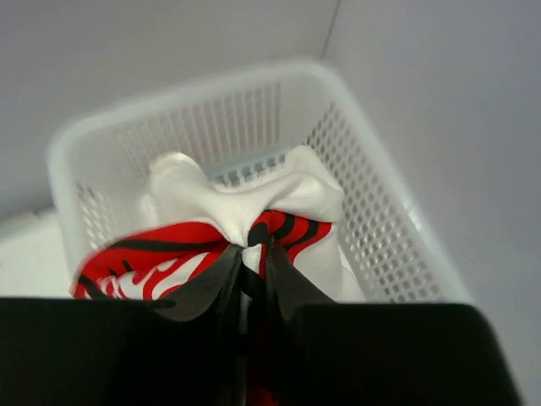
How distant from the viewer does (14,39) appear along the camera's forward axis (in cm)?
19.9

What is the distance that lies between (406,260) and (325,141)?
14.3cm

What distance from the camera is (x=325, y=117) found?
338 mm

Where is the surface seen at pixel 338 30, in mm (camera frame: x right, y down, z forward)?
(63, -164, 305)

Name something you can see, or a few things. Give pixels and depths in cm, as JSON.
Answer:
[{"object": "basket", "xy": [385, 237], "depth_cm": 30.4}]

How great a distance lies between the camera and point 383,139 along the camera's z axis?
30.6 cm

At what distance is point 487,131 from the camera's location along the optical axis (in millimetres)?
206

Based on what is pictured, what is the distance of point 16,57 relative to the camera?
0.209m

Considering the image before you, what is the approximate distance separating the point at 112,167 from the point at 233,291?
0.240m

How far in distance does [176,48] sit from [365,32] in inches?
6.10

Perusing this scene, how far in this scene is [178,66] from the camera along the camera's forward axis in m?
0.273

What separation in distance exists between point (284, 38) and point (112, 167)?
0.193 metres

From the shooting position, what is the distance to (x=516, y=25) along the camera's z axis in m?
0.169

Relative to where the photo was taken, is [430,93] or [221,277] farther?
[430,93]

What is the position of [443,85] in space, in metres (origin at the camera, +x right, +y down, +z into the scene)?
(0.118, -0.083, 0.224)

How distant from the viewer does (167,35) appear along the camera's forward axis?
24.3 centimetres

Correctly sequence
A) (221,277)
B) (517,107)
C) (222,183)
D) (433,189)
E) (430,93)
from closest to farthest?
(221,277)
(517,107)
(430,93)
(433,189)
(222,183)

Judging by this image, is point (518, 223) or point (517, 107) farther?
point (518, 223)
